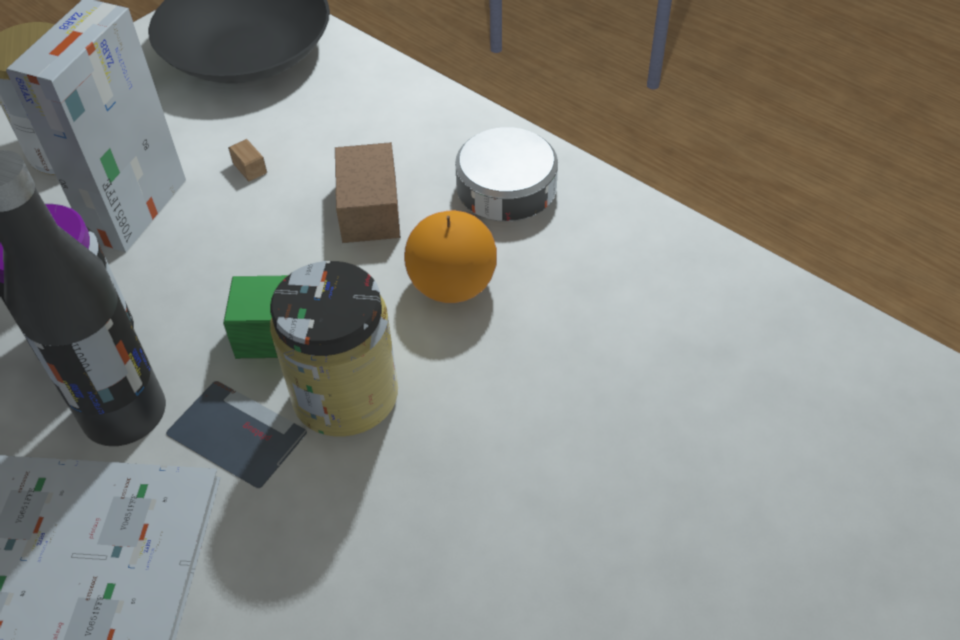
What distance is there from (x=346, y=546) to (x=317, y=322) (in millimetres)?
147

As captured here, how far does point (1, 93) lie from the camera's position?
2.621ft

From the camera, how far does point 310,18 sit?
38.38 inches

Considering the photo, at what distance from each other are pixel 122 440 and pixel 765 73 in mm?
1924

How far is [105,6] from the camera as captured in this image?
0.728 m

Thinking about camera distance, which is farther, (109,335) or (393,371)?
(393,371)

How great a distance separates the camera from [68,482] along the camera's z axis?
0.661 m

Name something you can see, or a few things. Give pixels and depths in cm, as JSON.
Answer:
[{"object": "bottle", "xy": [73, 317], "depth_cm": 58.9}, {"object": "can", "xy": [506, 174], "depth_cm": 80.6}]

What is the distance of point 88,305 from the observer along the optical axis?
23.31 inches

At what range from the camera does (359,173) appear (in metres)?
0.803

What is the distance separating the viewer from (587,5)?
2.444 m

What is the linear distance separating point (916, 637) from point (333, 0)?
7.266ft

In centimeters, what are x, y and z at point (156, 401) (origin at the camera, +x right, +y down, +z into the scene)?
(-22.5, 5.7, 69.3)

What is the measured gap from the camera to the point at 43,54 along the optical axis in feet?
2.273

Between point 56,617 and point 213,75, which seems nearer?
point 56,617

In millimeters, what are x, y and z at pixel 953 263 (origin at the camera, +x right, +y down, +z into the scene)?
(900, -107, 1891)

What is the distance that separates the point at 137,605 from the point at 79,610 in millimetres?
35

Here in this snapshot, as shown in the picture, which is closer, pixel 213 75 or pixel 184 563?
pixel 184 563
